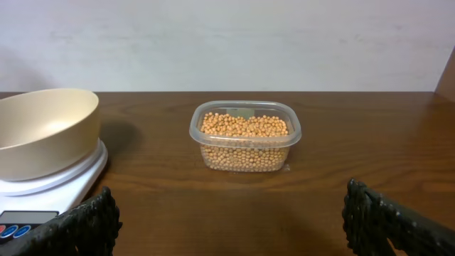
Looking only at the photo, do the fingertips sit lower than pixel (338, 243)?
no
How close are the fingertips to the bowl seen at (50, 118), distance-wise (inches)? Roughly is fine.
16 inches
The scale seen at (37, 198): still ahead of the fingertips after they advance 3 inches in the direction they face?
yes
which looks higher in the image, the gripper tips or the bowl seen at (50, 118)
the bowl seen at (50, 118)
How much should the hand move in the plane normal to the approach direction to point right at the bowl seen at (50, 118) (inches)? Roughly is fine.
left by 11 inches and down by 3 inches
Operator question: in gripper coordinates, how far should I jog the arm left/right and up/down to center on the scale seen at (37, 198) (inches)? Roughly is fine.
left by 9 inches and down by 5 inches
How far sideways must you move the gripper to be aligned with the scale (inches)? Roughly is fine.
left by 9 inches
